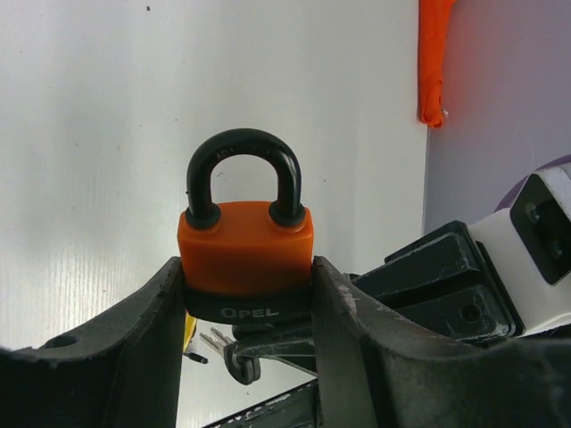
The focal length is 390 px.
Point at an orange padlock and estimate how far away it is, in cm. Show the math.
Position in the image: (245, 240)
Edge pixels: (178, 226), (312, 226)
Size in the image = 312 - 178 = 134 px
True size ≈ 4.2 cm
Distance from the camera = focal length × true size / size in the image = 390 × 4.2 / 134 = 12.2 cm
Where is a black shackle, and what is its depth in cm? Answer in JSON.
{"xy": [237, 142], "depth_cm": 10.4}
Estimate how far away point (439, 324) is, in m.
0.178
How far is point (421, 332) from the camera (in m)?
0.081
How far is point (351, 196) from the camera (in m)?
0.625
